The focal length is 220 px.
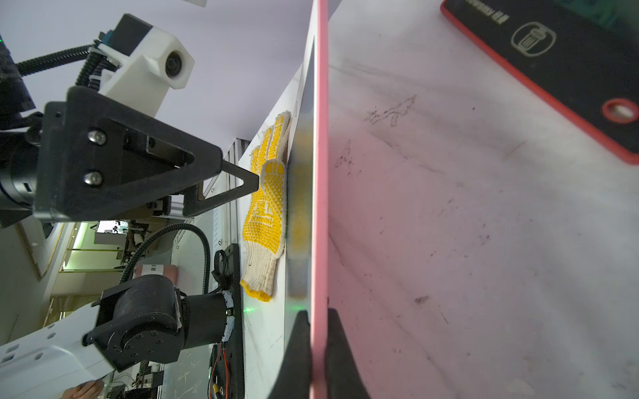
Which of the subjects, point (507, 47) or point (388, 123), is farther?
point (388, 123)

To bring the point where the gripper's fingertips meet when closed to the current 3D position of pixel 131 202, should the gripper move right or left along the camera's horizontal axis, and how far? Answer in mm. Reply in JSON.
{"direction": "left", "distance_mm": 103}

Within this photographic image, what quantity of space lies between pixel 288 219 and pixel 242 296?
153mm

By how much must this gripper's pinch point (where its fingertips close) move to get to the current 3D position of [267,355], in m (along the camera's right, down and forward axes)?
(-0.054, 0.118, 0.157)

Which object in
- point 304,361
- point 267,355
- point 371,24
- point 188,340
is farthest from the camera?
point 188,340

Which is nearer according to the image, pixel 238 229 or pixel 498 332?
pixel 498 332

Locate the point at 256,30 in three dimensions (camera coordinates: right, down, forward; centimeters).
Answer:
(-8.2, -21.4, 31.2)

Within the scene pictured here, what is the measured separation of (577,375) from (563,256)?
4.4cm

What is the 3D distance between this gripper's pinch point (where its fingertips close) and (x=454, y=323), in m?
0.083

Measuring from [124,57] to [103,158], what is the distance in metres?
0.101

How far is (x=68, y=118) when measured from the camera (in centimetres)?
11.5

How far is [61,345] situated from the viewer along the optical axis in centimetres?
22.4

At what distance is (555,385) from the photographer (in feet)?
0.308

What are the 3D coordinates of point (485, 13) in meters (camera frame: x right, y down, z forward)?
(0.104, -0.104, 0.137)

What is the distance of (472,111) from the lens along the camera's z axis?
136mm

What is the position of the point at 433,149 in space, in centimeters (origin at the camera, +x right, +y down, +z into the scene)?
(7.9, -2.9, 15.0)

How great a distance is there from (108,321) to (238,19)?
0.375 m

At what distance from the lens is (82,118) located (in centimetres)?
11.8

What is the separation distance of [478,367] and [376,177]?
12.1cm

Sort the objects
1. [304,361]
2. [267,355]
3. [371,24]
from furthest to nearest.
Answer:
[267,355] > [371,24] > [304,361]

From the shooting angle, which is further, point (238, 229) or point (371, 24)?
point (238, 229)

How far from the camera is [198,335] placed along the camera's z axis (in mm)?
290

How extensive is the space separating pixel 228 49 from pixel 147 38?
170 mm

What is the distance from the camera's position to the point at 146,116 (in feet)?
0.426

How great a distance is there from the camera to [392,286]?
0.154m

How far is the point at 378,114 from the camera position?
0.190 meters

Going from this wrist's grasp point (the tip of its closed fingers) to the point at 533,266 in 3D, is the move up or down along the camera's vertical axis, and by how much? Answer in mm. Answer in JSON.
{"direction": "up", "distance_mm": 20}
